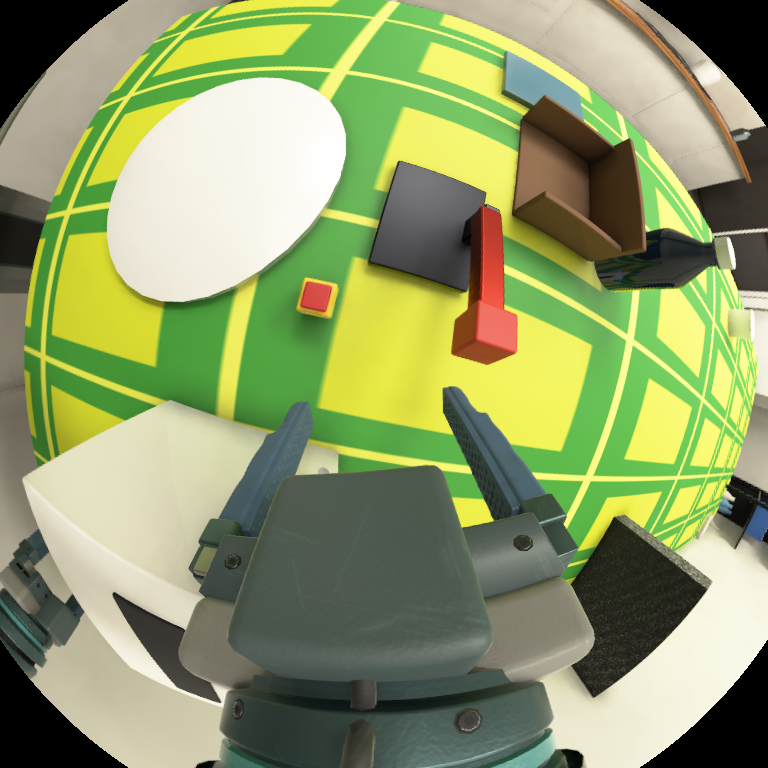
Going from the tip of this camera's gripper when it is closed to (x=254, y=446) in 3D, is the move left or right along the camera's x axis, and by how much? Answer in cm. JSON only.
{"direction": "left", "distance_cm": 10.0}

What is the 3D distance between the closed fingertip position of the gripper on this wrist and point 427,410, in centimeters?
9.8

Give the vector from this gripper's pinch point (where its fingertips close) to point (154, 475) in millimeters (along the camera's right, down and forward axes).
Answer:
(-130, 40, -50)

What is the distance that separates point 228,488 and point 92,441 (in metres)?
0.11

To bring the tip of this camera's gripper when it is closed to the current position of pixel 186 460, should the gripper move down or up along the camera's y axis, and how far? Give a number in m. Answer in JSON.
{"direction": "down", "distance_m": 0.037}

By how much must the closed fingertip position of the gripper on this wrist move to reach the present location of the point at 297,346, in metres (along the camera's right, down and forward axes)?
(-0.069, -0.046, 0.061)

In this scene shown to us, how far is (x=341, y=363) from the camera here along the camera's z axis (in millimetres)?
236

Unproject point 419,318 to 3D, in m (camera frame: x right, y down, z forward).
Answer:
(0.031, -0.057, 0.238)

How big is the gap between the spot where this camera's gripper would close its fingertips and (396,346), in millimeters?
87

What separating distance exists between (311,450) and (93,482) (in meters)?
0.18

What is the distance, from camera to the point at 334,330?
0.756ft

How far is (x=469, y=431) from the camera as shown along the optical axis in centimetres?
11.6

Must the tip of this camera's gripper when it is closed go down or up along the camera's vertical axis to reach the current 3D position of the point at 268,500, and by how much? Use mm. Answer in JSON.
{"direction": "down", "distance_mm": 29}

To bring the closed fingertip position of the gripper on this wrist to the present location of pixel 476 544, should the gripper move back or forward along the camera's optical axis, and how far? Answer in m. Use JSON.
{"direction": "back", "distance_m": 0.116}

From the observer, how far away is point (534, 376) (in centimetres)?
26.4

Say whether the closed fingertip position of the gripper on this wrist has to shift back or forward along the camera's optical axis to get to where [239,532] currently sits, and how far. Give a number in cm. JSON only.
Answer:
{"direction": "back", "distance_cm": 9.8}

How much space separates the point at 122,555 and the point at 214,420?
0.550 feet

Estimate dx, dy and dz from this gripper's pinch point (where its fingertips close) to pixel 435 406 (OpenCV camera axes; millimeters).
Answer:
(52, 7, 87)

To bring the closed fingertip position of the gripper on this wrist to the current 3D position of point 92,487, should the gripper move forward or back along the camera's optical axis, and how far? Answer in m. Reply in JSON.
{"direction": "back", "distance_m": 0.088}

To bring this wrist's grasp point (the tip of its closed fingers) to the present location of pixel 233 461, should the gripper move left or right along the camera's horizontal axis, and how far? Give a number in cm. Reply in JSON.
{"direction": "left", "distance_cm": 10.2}
